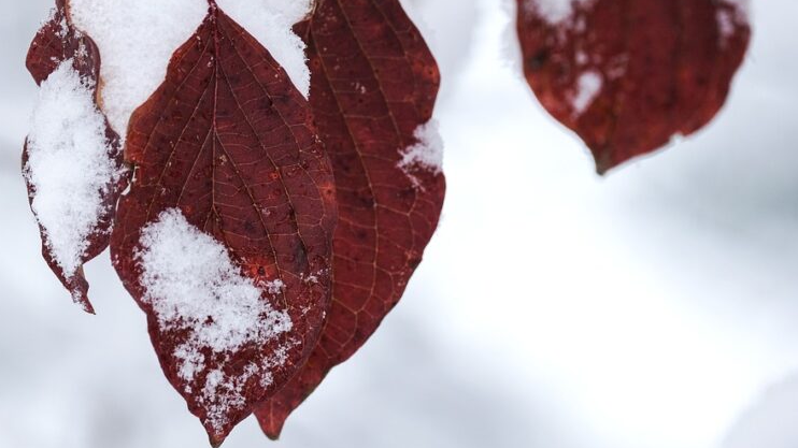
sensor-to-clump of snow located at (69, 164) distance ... 0.146 m.
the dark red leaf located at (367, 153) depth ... 0.152 m.
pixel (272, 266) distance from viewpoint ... 0.141 m.
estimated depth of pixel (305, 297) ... 0.141 m.
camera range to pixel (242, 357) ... 0.139 m.
